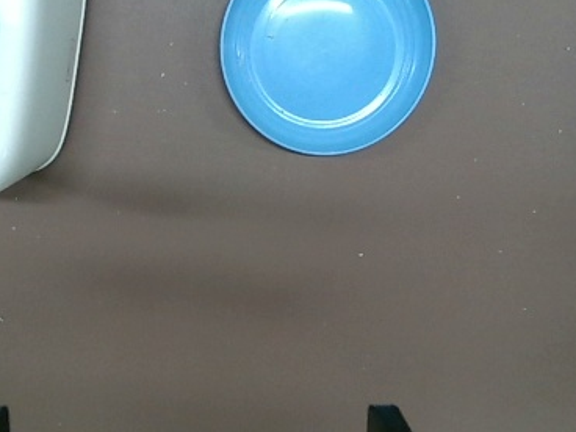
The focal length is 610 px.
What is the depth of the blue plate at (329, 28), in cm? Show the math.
Actual span ≈ 19.7 cm
Opposite edges: (221, 45), (434, 45)
Apparent span = 434 - 221 = 213 px
Distance from the camera = focal length × actual span / apparent span = 610 × 19.7 / 213 = 56.4 cm
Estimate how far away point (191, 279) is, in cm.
62.6
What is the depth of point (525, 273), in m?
0.640
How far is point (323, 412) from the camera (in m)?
0.667
